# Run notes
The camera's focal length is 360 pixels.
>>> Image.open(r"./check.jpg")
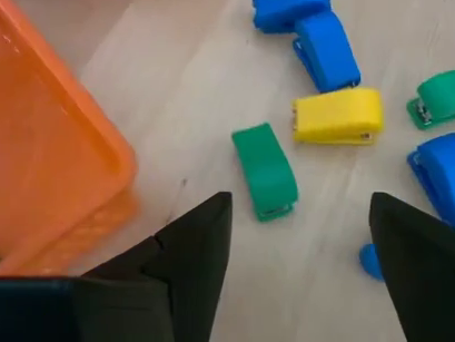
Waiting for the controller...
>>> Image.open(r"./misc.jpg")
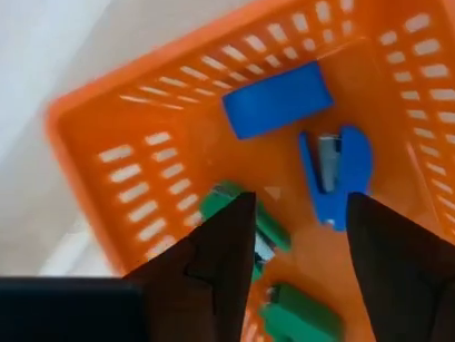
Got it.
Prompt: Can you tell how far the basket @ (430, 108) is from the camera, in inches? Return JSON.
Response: {"result_in": 4.4}

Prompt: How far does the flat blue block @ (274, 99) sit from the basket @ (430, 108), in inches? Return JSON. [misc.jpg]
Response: {"result_in": 2.0}

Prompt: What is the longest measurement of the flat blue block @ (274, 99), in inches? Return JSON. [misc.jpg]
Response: {"result_in": 1.4}

